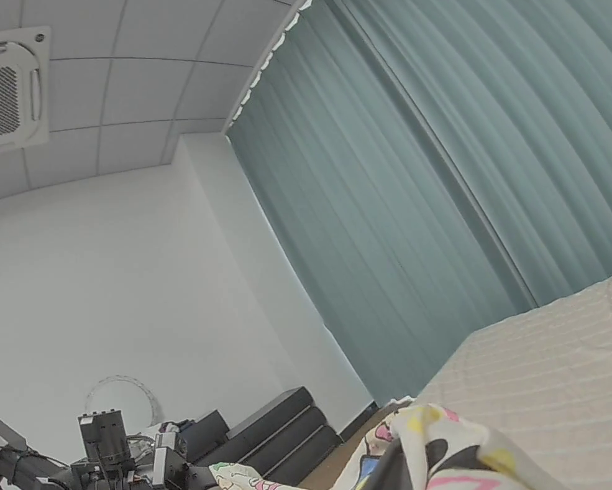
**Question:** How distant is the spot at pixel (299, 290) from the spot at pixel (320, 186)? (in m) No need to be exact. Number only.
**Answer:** 0.9

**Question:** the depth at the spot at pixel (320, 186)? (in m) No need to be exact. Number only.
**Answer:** 2.4

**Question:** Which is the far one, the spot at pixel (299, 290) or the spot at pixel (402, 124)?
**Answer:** spot at pixel (299, 290)

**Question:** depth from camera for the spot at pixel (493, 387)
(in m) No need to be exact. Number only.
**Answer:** 0.8

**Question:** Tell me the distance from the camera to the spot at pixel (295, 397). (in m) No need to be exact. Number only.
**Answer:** 2.3

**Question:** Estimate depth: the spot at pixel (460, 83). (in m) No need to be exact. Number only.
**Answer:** 1.4

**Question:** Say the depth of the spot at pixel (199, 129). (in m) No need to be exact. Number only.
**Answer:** 3.1

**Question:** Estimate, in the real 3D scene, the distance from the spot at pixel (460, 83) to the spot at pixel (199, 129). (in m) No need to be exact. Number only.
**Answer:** 2.4

